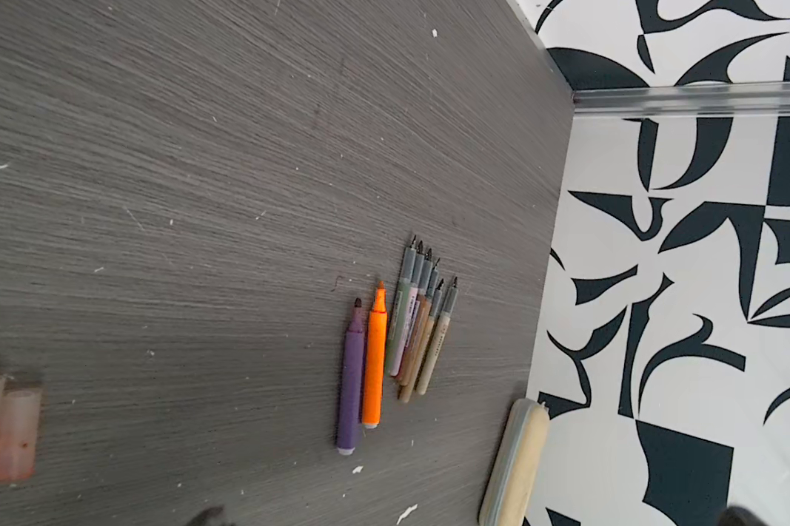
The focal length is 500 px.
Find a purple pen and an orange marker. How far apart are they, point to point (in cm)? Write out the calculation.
Purple pen: pixel (349, 409), depth ~ 41.7 cm
Orange marker: pixel (379, 304), depth ~ 44.0 cm
Difference in the image plane ~ 8.3 cm
Depth difference = 44.0 - 41.7 = 2.3 cm
Distance = sqrt(difference in the image plane**2 + depth difference**2) = sqrt(8.3**2 + 2.3**2) = 8.6 cm
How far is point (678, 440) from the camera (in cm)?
73.2
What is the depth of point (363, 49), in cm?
40.3
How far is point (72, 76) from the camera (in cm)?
23.9
